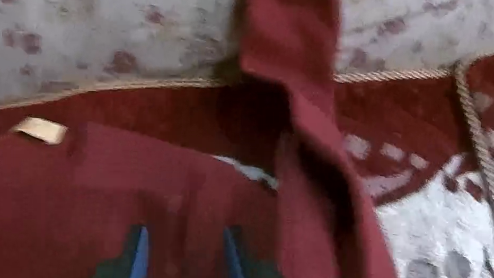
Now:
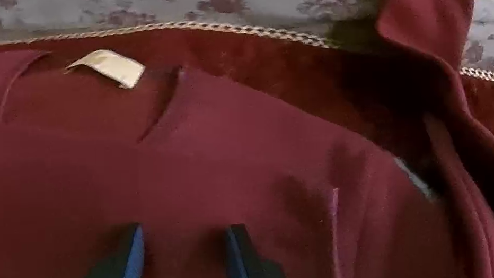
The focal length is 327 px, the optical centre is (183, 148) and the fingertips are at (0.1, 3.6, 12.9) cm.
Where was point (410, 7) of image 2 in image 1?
[270, 39]
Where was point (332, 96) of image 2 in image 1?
[208, 128]
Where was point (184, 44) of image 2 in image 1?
[91, 104]
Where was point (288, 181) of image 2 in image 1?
[164, 203]
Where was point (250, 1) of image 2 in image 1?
[141, 61]
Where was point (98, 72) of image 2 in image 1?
[29, 135]
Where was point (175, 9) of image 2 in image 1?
[88, 76]
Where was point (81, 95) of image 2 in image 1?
[19, 153]
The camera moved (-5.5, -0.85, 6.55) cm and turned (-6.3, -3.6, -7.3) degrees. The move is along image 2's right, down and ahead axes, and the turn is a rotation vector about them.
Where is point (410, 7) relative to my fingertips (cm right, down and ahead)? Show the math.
In image 1: (270, 39)
Lens distortion: too large to triangulate
Depth: about 16.4 cm
Right of the camera: about 15.2 cm
Down from the camera: about -9.5 cm
Offset = (right, down, depth) - fingertips = (15.2, -9.5, 16.4) - (0.1, 3.6, 12.9) = (15.1, -13.1, 3.5) cm
Would the fingertips close on that exact spot? no
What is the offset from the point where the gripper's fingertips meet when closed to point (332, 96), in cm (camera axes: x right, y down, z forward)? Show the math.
In image 1: (208, 128)
Lens distortion: too large to triangulate
Depth: about 19.3 cm
Right of the camera: about 9.6 cm
Down from the camera: about -3.4 cm
Offset = (right, down, depth) - fingertips = (9.6, -3.4, 19.3) - (0.1, 3.6, 12.9) = (9.5, -7.0, 6.4) cm
Would the fingertips close on that exact spot? no
